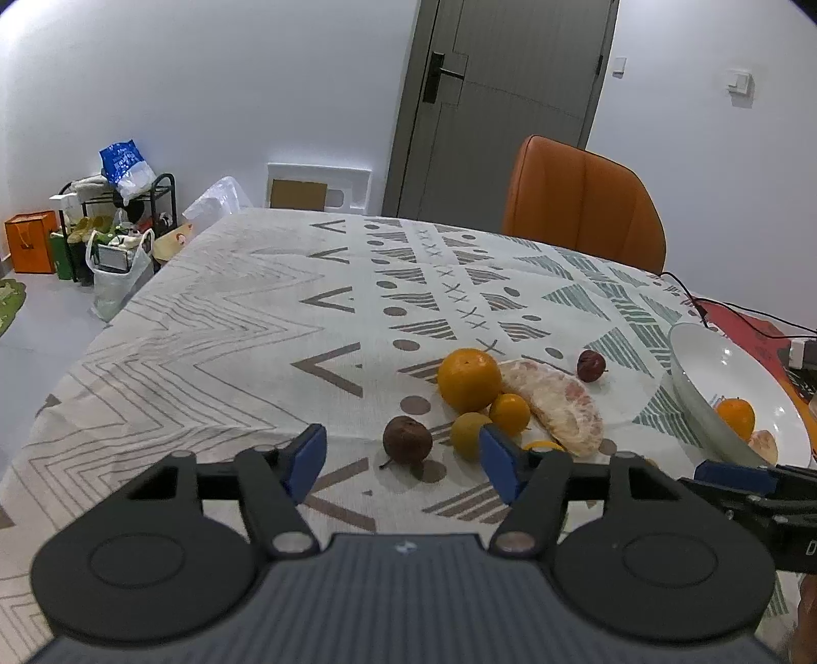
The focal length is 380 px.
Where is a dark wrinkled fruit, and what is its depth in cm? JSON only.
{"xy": [407, 440], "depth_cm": 18.5}
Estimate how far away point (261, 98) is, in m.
1.299
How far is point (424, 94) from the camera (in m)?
1.370
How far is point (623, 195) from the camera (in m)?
0.762
